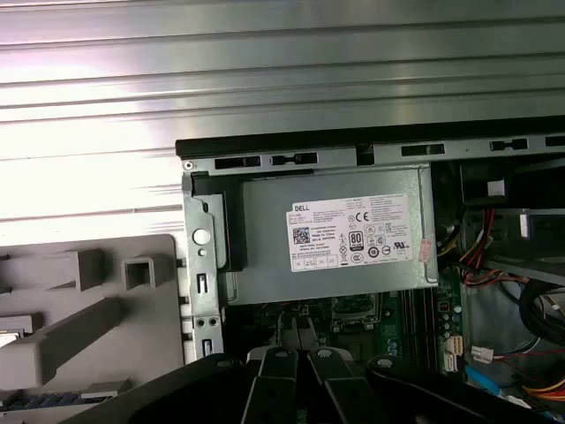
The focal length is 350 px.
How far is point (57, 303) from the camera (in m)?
0.36
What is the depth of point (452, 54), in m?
0.38
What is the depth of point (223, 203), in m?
0.20
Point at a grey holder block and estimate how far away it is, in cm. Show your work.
Position in the image: (139, 269)
Opposite edges: (121, 273), (170, 270)
Span in the image = √((170 - 121)² + (273 - 270)²) = 49 px
True span ≈ 5.0 cm
Depth = focal length · true span / span in the image = 350 · 5.0 / 49 = 35.7 cm
